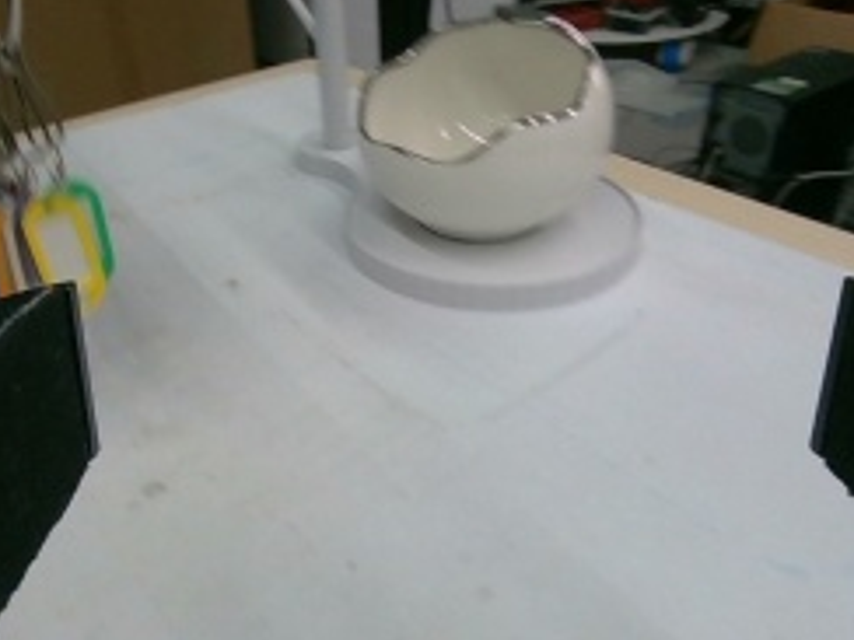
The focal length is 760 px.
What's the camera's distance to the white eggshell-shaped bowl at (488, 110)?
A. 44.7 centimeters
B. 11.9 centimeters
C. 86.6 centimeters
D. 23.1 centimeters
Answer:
A. 44.7 centimeters
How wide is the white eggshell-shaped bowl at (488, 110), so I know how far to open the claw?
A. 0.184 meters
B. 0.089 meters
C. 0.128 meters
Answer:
C. 0.128 meters
